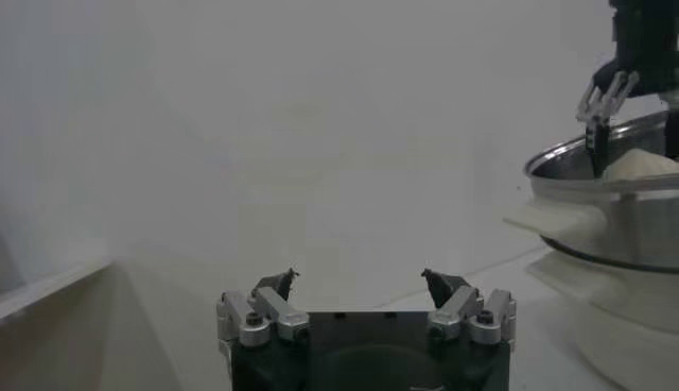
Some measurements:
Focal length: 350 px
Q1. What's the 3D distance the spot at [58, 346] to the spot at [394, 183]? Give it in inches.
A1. 28.3 inches

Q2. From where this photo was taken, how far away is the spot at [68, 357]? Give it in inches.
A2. 26.5 inches

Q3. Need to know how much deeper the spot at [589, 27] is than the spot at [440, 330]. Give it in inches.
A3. 18.5 inches

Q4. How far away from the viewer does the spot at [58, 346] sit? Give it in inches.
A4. 26.3 inches

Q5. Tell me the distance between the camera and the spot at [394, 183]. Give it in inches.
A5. 25.5 inches

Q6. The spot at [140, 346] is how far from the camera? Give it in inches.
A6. 26.7 inches

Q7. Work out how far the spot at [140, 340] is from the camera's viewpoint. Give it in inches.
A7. 26.6 inches

